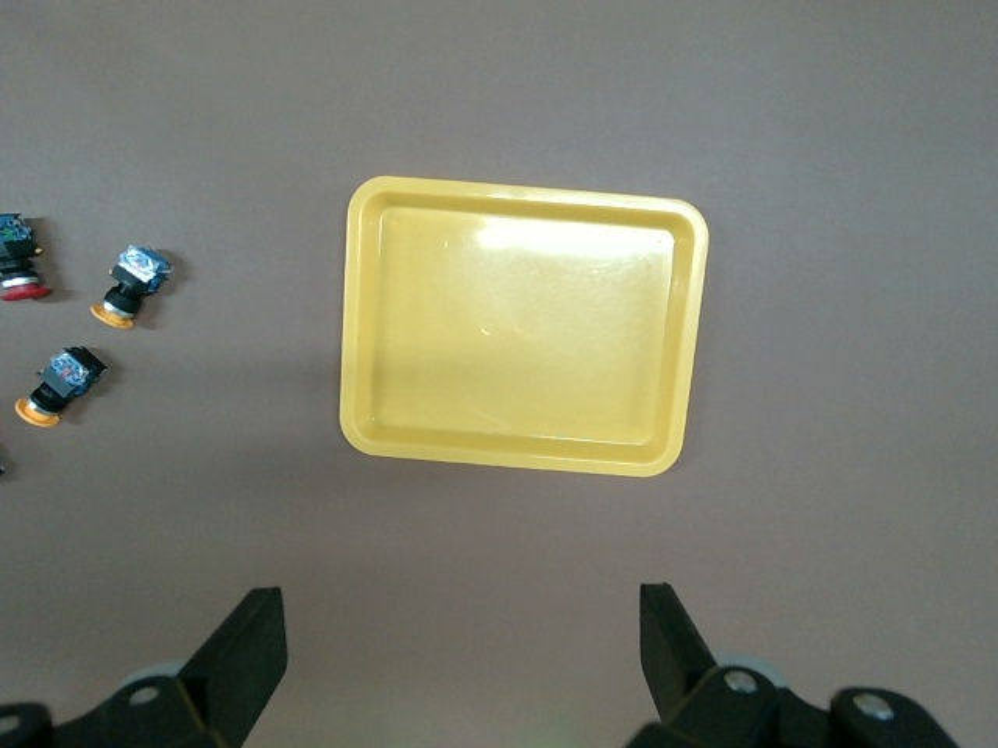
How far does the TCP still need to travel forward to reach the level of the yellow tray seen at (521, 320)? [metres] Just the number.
0.441
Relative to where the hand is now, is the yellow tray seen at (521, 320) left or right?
right
